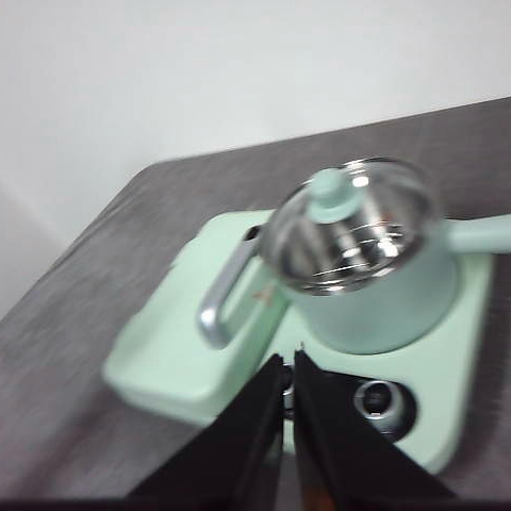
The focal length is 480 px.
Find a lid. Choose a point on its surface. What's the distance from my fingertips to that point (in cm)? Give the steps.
Where the fingertips would meet: at (290, 369), depth ≈ 12.3 cm
Lid: at (349, 226), depth ≈ 39.5 cm
Forward = object depth - fingertip depth = 39.5 - 12.3 = 27.2 cm
Right of the fingertips ≈ 5.1 cm
Down from the fingertips ≈ -5.3 cm
Total distance = √(forward² + right² + down²) = √(27.2² + 5.1² + (-5.3)²) = 28.2 cm
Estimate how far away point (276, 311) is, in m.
0.478
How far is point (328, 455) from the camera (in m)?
0.076
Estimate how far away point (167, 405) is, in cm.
45.5
